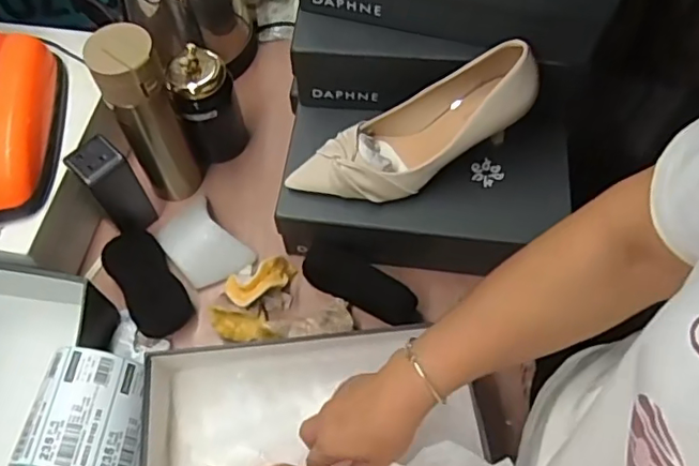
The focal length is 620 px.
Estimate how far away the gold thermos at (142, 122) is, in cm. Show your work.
Edges: (104, 26), (190, 197)
Actual size across the line of sight ≈ 20.6 cm
Size in the image = sqrt((190 - 104)^2 + (197 - 26)^2) = 191 px
Distance from the camera = focal length * actual size / size in the image = 620 * 20.6 / 191 = 66.9 cm
